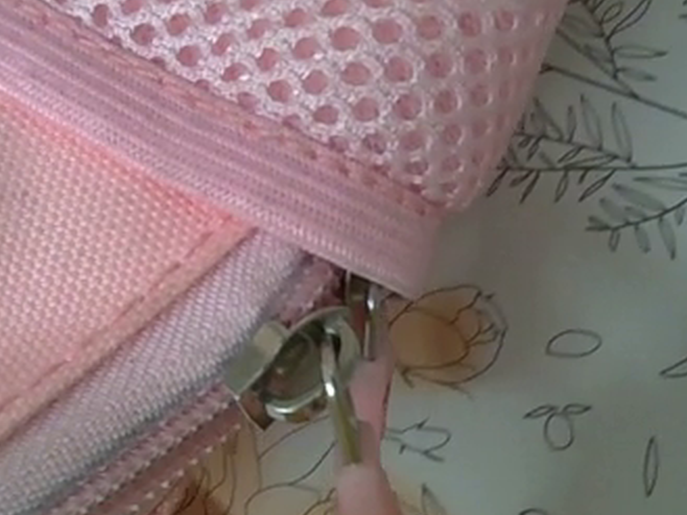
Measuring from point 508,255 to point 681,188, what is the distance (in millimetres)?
30

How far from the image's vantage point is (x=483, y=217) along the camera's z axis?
5.38 inches

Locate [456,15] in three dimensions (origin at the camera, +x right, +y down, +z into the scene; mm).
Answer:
(13, -27, 90)

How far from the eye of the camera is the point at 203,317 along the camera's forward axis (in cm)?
9.1

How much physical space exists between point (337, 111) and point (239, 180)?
13 mm

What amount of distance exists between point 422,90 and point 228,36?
0.073 feet

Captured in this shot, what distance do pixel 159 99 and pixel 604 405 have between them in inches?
3.19

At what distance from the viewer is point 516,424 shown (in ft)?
0.418

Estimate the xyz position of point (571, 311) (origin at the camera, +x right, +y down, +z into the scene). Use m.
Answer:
(0.037, 0.009, 0.130)

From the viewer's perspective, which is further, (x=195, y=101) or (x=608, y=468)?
(x=608, y=468)

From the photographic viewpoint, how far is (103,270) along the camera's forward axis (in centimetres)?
9.2

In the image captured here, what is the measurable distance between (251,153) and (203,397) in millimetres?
28

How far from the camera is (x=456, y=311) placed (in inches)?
5.26

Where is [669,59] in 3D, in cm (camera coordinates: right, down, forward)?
(5.6, -3.4, 13.6)

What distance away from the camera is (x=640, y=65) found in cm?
13.7

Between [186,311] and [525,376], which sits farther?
[525,376]

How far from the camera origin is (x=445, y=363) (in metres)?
0.132

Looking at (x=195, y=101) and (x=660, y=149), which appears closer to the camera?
(x=195, y=101)

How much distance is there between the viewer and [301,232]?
0.090 metres

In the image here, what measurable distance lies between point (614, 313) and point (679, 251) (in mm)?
15

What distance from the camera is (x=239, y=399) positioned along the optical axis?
0.309ft
